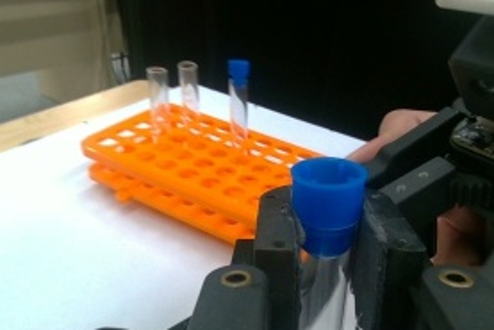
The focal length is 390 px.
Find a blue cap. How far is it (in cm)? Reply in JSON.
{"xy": [329, 200], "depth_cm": 9.3}
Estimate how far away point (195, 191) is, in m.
0.30
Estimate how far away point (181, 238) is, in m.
0.33
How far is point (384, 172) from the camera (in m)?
0.15
